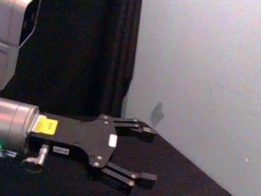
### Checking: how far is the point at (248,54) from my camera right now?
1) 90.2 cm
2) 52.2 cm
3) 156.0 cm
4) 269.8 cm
2

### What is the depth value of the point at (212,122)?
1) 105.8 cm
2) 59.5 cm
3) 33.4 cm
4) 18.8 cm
2

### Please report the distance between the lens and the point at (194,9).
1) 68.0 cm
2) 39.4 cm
1

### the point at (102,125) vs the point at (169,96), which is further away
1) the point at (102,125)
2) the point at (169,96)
2

